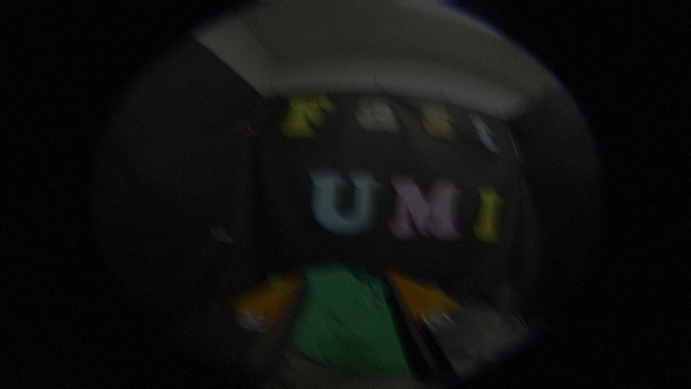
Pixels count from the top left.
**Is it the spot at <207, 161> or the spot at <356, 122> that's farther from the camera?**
the spot at <356, 122>

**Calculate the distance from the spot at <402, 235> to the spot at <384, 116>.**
80.3 centimeters

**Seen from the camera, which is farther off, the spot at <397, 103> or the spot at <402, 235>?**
the spot at <397, 103>

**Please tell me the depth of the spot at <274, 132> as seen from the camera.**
100.4 centimeters

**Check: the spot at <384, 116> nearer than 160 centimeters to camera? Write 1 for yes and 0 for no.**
1

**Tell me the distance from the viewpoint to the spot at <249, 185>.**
93.8 centimeters

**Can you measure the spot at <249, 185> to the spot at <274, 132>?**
43.4 centimeters

